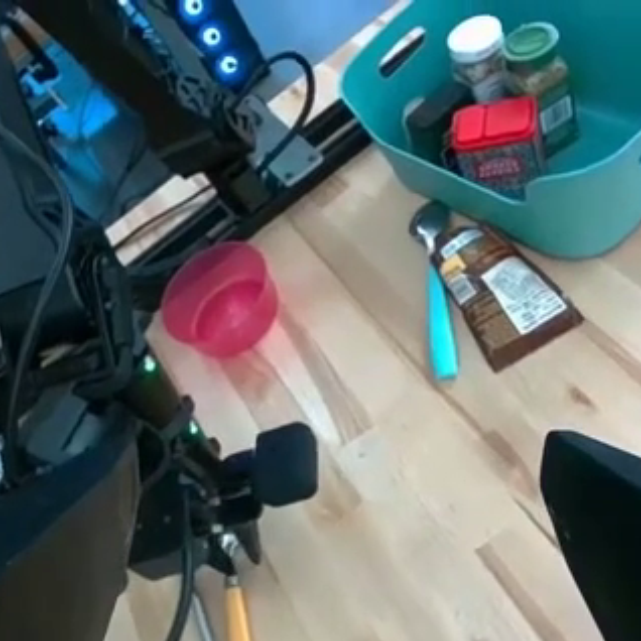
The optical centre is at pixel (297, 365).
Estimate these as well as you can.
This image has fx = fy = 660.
- What is the position of the brown food packet in metres, measured from the camera along the axes x right, y up, z forward?
= (0.180, 0.037, 0.522)
